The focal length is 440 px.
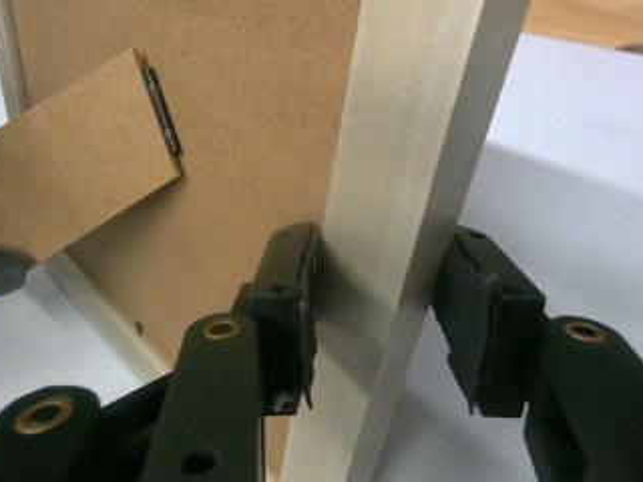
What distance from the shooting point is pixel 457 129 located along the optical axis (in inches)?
2.97

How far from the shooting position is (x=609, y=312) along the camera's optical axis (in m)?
0.183

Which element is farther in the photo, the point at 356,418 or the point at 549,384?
the point at 356,418

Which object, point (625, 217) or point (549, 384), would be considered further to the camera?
point (625, 217)

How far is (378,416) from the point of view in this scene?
10.8cm

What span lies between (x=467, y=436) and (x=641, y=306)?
0.093 m

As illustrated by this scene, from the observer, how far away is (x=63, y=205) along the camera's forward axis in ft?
0.590

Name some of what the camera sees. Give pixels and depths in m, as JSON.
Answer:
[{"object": "hinged stand", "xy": [49, 181], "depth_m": 0.179}]

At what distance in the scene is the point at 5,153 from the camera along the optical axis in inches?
7.08

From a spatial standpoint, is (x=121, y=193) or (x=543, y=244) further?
(x=543, y=244)

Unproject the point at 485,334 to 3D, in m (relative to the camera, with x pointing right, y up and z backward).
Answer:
(0.028, -0.016, -0.075)

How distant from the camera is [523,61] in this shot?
270 millimetres

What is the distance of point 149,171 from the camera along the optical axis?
0.550ft

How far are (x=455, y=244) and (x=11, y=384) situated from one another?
269mm

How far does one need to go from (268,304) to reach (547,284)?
0.167 m

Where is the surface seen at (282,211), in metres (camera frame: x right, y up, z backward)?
(-0.011, 0.008, -0.121)

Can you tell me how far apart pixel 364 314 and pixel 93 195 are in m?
0.134

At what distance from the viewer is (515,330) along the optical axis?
0.072m
